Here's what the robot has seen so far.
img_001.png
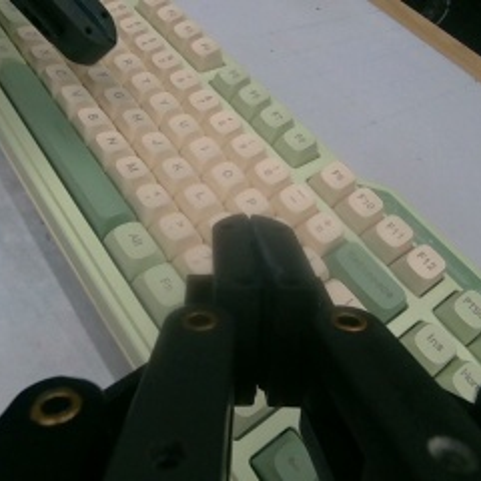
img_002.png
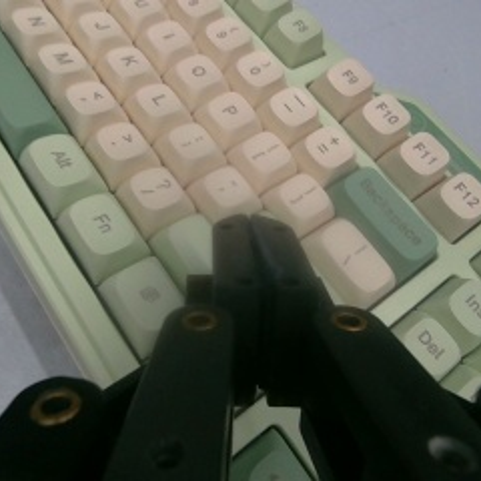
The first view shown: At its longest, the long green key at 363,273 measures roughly 1.4 inches.
